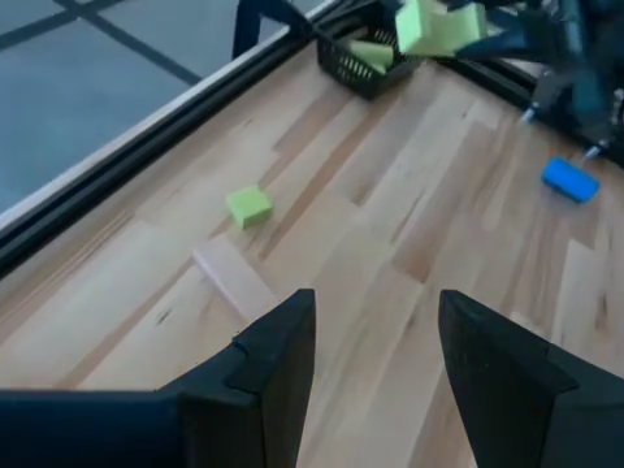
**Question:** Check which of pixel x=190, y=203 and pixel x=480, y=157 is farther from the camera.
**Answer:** pixel x=480, y=157

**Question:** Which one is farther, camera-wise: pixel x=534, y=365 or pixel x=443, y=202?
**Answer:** pixel x=443, y=202

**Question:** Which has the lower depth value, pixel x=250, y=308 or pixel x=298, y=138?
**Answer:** pixel x=250, y=308

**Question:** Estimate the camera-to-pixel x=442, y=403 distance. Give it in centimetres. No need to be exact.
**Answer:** 34 centimeters

